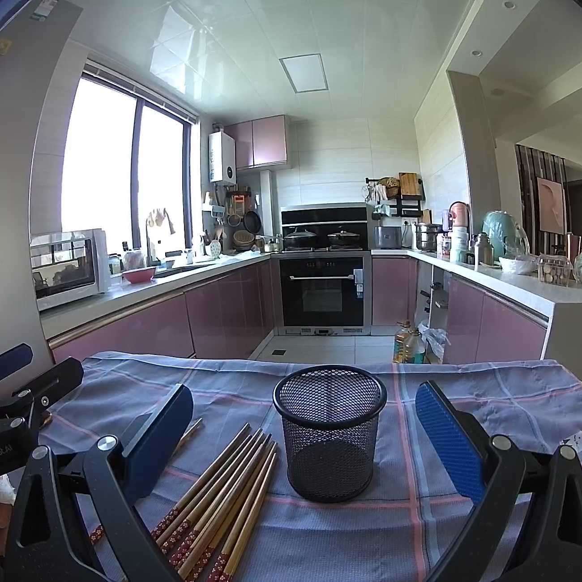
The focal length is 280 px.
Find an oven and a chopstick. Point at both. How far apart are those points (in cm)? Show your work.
Oven: pixel (324, 293), depth: about 248.0 cm
Chopstick: pixel (232, 447), depth: about 26.9 cm
Gap across the image: about 40.0 cm
Depth gap = 248.0 - 26.9 = 221.1 cm
Distance = sqrt(gap across the image^2 + depth gap^2) = sqrt(40.0^2 + 221.1^2) = 224.7 cm
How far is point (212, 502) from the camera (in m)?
0.19
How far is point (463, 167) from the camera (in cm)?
144.7
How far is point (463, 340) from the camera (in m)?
1.10
